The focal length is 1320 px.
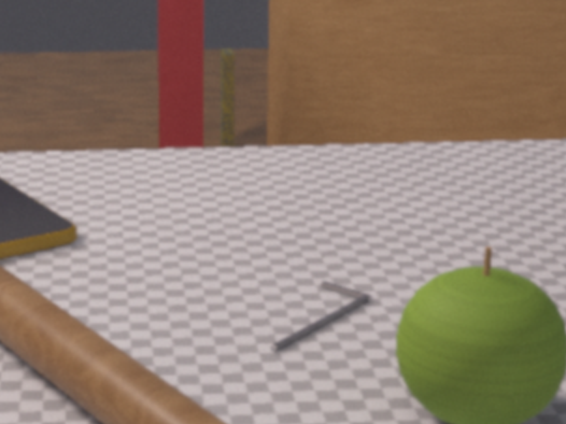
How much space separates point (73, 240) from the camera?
2.103 ft

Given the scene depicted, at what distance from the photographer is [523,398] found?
45.4cm

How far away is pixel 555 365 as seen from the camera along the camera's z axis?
0.457m

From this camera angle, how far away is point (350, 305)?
57.2 cm

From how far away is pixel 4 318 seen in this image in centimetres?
51.2

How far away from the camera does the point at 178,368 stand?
51.7 centimetres
